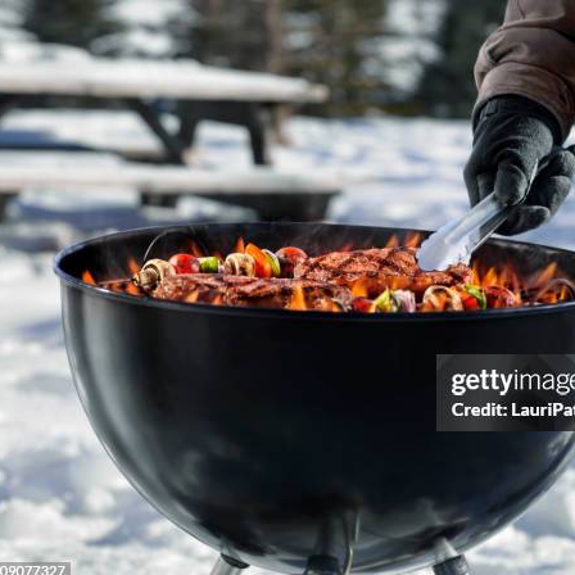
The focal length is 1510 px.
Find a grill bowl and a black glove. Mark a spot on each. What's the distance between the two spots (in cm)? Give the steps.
Grill bowl: pixel (313, 404), depth ≈ 135.7 cm
Black glove: pixel (520, 161), depth ≈ 156.7 cm
Difference in the image plane ≈ 31.5 cm
Depth difference = 156.7 − 135.7 = 21.0 cm
Distance = √(difference in the image plane² + depth difference²) = √(31.5² + 21.0²) = 37.9 cm
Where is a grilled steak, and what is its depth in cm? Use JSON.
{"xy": [249, 290], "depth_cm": 149.2}
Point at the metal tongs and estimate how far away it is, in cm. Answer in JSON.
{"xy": [462, 235], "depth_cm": 156.2}
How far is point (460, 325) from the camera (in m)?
1.353
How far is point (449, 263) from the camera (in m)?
1.594
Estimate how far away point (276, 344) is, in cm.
134.8
